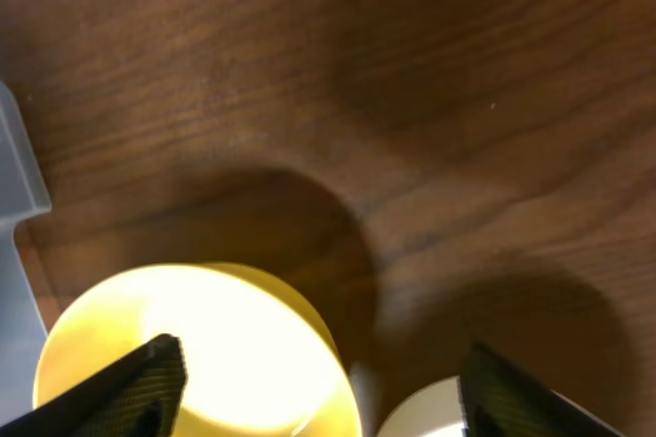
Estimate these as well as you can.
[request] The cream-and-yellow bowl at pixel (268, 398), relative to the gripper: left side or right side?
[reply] left
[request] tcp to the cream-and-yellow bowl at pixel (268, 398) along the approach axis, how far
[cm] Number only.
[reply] 6
